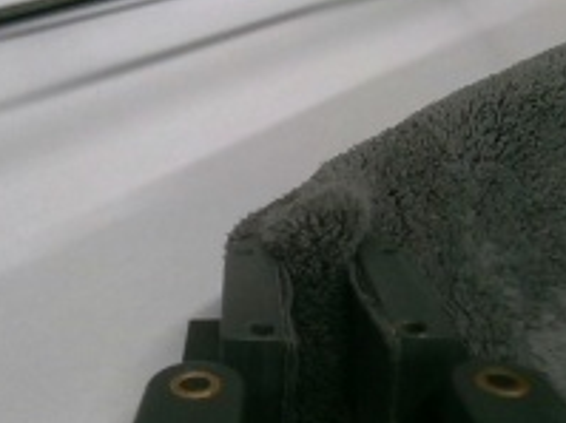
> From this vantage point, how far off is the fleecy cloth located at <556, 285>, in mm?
153
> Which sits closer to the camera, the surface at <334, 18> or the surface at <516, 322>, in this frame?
surface at <516, 322>
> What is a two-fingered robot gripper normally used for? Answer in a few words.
Grasping and holding objects
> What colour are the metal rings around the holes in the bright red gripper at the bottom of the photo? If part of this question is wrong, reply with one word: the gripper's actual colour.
Black
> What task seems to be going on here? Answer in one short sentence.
The gripper seems to be grasping the edge of a fluffy cloth, perhaps to move or fold it.
